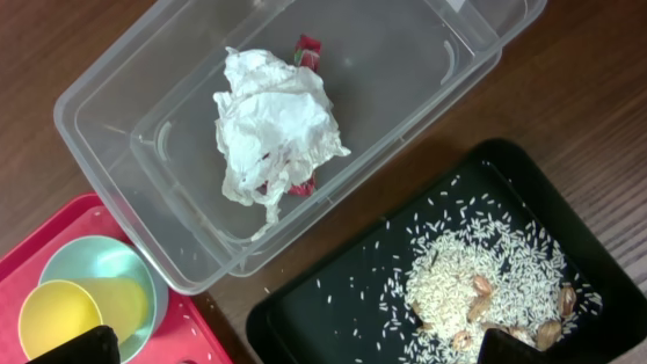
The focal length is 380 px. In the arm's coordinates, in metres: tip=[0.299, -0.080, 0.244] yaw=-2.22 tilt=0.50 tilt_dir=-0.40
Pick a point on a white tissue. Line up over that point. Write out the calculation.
White tissue: at (276, 123)
Spot straight below the gripper: (336, 259)
Error right in the image ≈ -0.047 m
Error up in the image ≈ 0.115 m
Image right, in the arm's axes = (cos(yaw), sin(yaw)) = (cos(-2.22), sin(-2.22)) = (-0.605, -0.797)
Image up, in the arm's axes = (-sin(yaw), cos(yaw)) = (0.797, -0.605)
Move = error right × image right + error up × image up = -0.047 × (-0.605, -0.797) + 0.115 × (0.797, -0.605) = (0.120, -0.032) m
New position = tip + move = (0.299, -0.080) + (0.120, -0.032) = (0.419, -0.112) m
Distance to move = √(0.120² + (-0.032)²) = 0.124 m
Lined up before the move (within 0.02 m)? 0.124 ≥ 0.02, so no
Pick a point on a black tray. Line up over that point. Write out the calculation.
Black tray: at (307, 347)
Spot straight below the gripper: (336, 259)
Error right in the image ≈ -0.026 m
Error up in the image ≈ -0.081 m
Image right, in the arm's axes = (cos(yaw), sin(yaw)) = (cos(-2.22), sin(-2.22)) = (-0.605, -0.797)
Image up, in the arm's axes = (-sin(yaw), cos(yaw)) = (0.797, -0.605)
Move = error right × image right + error up × image up = -0.026 × (-0.605, -0.797) + (-0.081) × (0.797, -0.605) = (-0.049, 0.070) m
New position = tip + move = (0.299, -0.080) + (-0.049, 0.070) = (0.250, -0.010) m
Distance to move = √((-0.049)² + 0.070²) = 0.085 m
Lined up before the move (within 0.02 m)? 0.085 ≥ 0.02, so no
